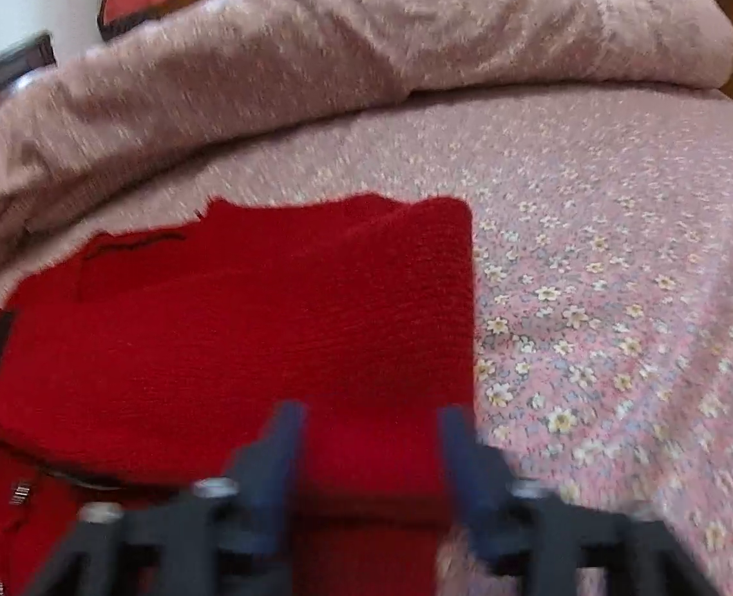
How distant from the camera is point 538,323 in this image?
0.545ft

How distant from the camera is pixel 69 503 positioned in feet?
0.431

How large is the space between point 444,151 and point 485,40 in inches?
5.62

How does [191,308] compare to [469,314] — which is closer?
[469,314]

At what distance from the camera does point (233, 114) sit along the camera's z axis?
0.331 metres

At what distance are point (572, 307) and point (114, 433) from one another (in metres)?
0.211

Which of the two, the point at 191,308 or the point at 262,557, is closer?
the point at 262,557

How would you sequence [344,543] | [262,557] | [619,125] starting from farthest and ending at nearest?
[619,125] > [344,543] > [262,557]

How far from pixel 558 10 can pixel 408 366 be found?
38.7cm

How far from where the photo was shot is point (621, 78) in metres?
0.324

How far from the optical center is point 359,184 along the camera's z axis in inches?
10.66

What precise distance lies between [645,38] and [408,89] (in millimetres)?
285

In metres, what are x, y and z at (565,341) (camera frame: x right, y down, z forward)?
(0.087, 0.018, 0.158)

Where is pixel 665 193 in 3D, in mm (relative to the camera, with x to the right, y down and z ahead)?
(200, -72, 203)

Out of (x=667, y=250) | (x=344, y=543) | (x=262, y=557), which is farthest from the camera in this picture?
(x=667, y=250)

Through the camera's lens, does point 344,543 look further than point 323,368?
No

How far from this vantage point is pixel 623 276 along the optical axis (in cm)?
17.0

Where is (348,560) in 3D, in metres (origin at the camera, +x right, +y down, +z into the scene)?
(-0.006, 0.081, 0.102)

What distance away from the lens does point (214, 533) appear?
6.1 centimetres

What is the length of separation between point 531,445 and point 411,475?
5.0 centimetres

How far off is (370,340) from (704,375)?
146 millimetres

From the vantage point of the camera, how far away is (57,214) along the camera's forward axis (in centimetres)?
36.2

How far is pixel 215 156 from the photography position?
36.8 centimetres
